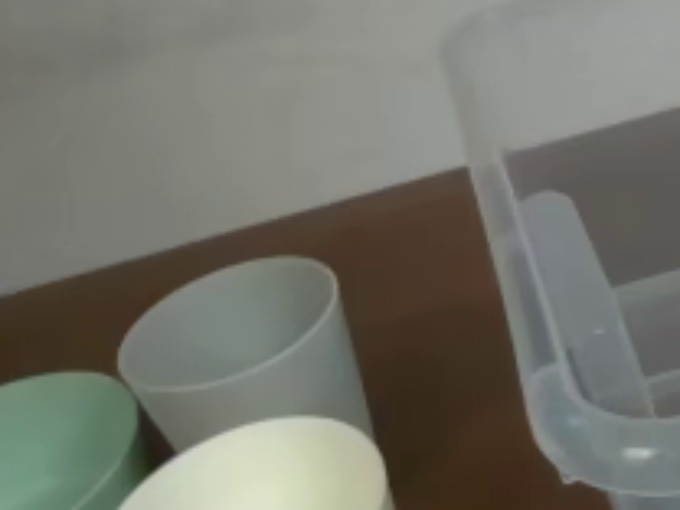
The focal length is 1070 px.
Query: What's the range from the camera to point (148, 191)?
Result: ~0.662 m
Query: Is point (1, 184) nearer to the camera than point (456, 70), or the other way round?
Result: Point (456, 70)
Query: Tell me the distance between the camera and point (253, 233).
Result: ~0.655 m
